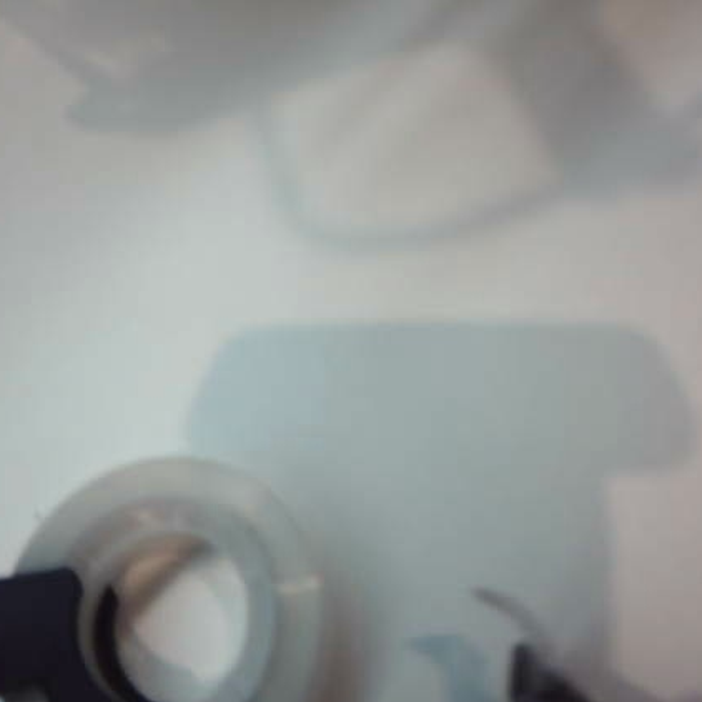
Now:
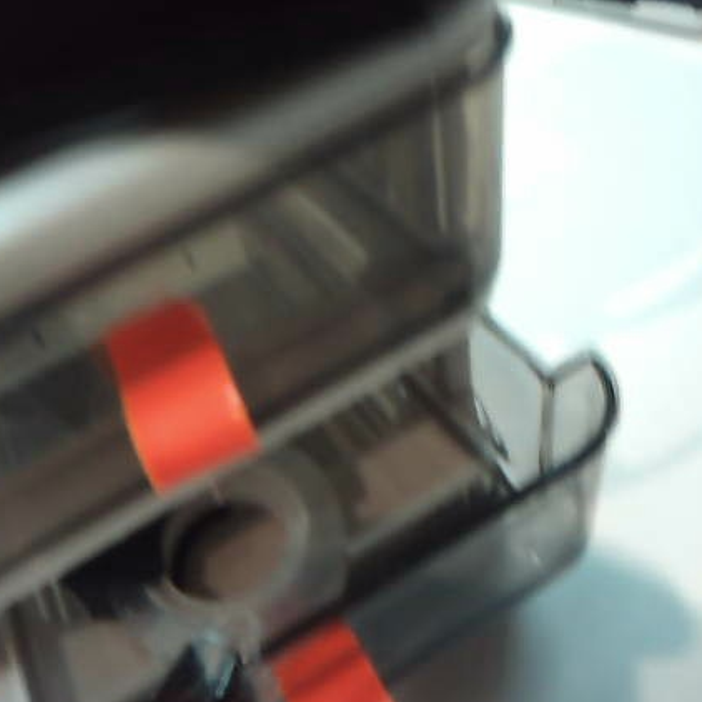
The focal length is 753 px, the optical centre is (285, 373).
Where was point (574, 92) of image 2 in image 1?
out of view
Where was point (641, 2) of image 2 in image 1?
out of view
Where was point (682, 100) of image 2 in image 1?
out of view
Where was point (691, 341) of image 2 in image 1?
out of view
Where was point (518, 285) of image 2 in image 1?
out of view
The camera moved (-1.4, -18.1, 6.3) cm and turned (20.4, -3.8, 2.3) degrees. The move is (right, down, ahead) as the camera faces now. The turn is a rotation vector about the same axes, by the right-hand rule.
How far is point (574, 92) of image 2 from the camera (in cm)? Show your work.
Same point in image 1: out of view, so can't triangulate
Depth ≈ 34.7 cm
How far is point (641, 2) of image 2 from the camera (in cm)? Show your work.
Same point in image 1: out of view, so can't triangulate
Depth ≈ 37.4 cm
